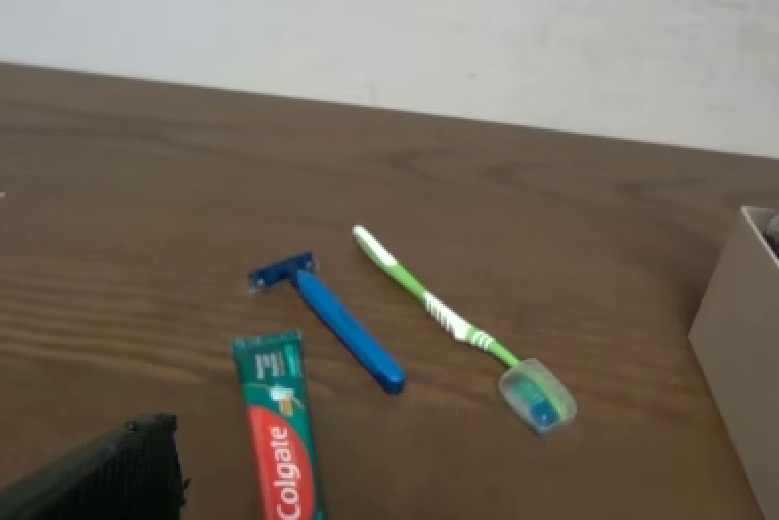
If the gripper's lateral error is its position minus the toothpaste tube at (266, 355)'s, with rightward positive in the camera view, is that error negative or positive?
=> positive
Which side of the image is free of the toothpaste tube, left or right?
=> right
